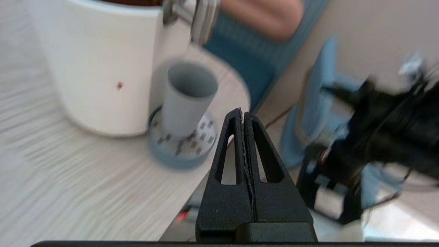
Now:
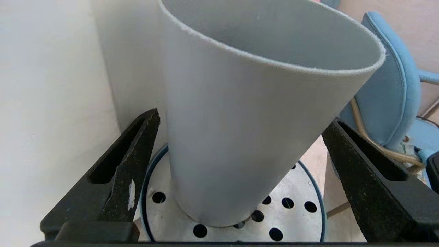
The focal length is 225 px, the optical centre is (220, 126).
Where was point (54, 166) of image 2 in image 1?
[125, 108]
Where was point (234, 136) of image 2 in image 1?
[174, 110]
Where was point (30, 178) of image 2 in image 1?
[118, 110]
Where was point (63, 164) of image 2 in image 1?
[128, 108]
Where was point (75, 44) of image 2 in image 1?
[142, 81]
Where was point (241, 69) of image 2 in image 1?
[175, 99]
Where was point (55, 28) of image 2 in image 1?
[140, 79]
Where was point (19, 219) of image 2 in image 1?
[107, 123]
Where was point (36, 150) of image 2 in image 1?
[124, 103]
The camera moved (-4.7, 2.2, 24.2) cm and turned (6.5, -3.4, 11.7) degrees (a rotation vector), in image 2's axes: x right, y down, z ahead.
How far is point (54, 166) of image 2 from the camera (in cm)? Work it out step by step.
Same point in image 1: (125, 108)
Lens distortion: small
With the camera's turn undone = (125, 108) rotated by (-6.5, 3.4, -11.7) degrees = (141, 151)
Parallax in x = 141 - 54 = 87 px
Pixels from centre = 141 - 220 = -79 px
Depth = (focal length × move right - pixels from centre × move ahead) / parallax = (225 × (-4.7) - (-79) × 24.2) / 87 = (-1057.5 - (-1911.8)) / 87 = 854.3 / 87 = 9.8 cm
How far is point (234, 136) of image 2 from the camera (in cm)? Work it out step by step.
Same point in image 1: (174, 110)
Lens distortion: small
With the camera's turn undone = (174, 110) rotated by (-6.5, 3.4, -11.7) degrees = (188, 144)
Parallax in x = 188 - 234 = -46 px
Pixels from centre = 188 - 220 = -32 px
Depth = (focal length × move right - pixels from centre × move ahead) / parallax = (225 × (-4.7) - (-32) × 24.2) / (-46) = (-1057.5 - (-774.4)) / (-46) = -283.1 / (-46) = 6.2 cm
